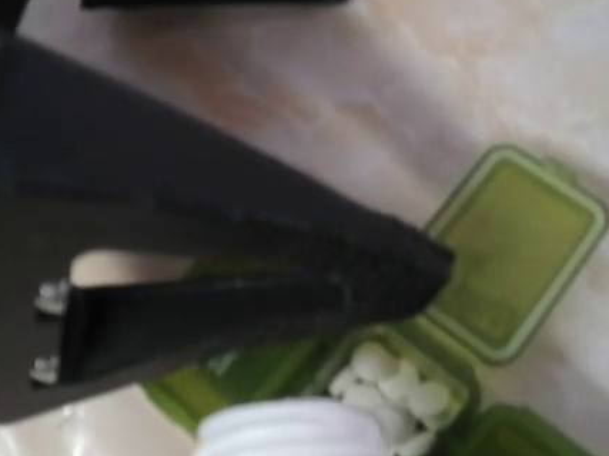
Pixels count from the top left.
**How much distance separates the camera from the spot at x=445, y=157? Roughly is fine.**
Roughly 17 centimetres from the viewpoint.

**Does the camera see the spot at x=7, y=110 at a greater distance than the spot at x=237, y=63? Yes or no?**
no

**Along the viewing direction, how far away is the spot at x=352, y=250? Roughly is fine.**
10 centimetres, roughly.

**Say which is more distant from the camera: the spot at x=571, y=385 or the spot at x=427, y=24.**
The spot at x=427, y=24 is further.

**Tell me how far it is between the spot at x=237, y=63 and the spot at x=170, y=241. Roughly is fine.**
About 11 centimetres, straight-line.

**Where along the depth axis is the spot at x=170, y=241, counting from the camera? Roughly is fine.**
Roughly 8 centimetres from the viewpoint.

